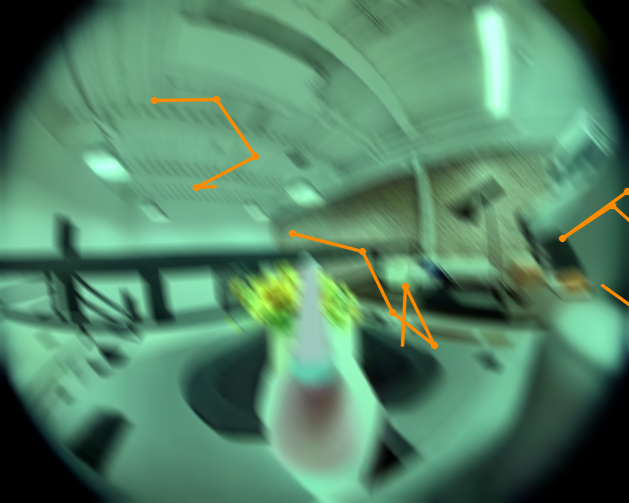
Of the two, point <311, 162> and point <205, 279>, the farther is point <205, 279>.
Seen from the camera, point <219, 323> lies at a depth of 0.4 m.
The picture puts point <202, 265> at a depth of 0.5 m.
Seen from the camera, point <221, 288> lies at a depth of 5.4 m.
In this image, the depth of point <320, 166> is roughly 3.4 m.
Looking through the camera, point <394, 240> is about 3.1 m away.
